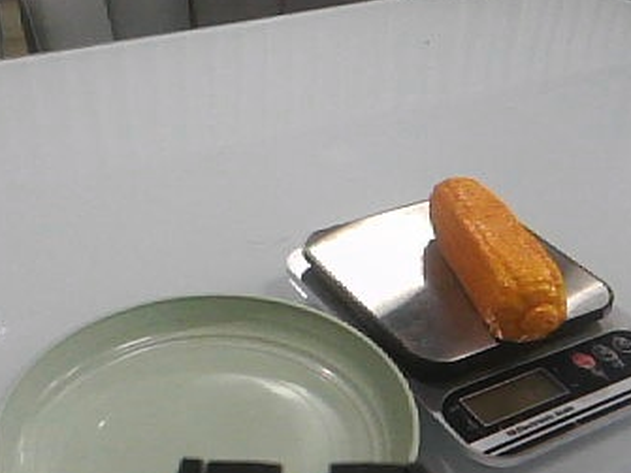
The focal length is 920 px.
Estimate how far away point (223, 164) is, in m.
0.71
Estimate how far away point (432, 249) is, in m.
0.54
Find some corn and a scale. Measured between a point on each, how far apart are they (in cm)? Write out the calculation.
Corn: pixel (501, 264), depth ≈ 46.4 cm
Scale: pixel (509, 398), depth ≈ 46.0 cm
Gap across the image ≈ 6.7 cm
Depth gap = 46.4 - 46.0 = 0.4 cm
Distance = √(gap across the image² + depth gap²) = √(6.7² + 0.4²) = 6.7 cm
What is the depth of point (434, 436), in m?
0.47
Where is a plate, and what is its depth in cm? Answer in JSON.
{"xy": [162, 383], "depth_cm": 48.6}
